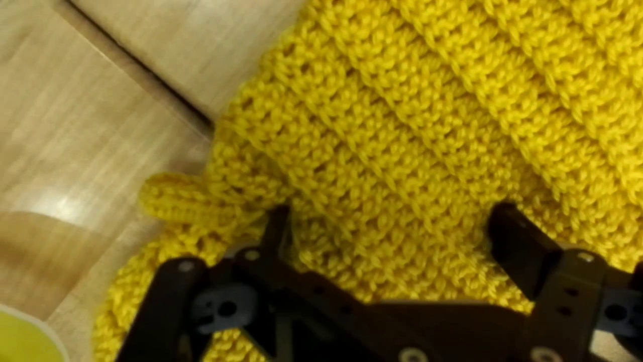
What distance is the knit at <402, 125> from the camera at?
approx. 5.7 inches
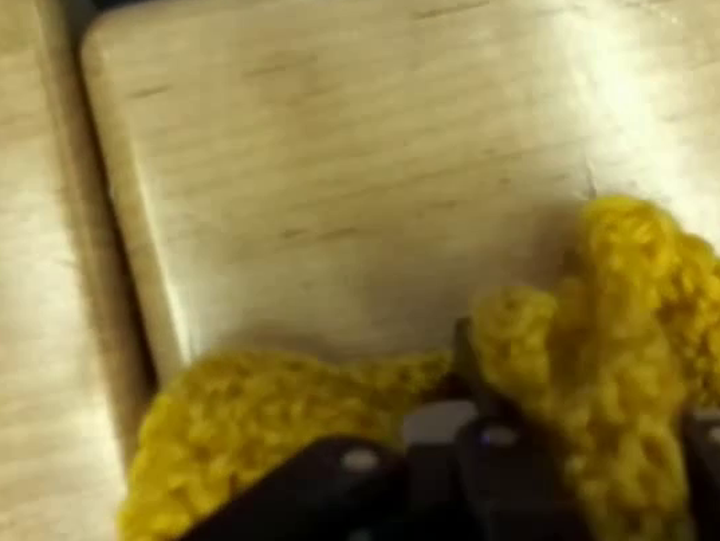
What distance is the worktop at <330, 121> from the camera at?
approx. 6.9 inches
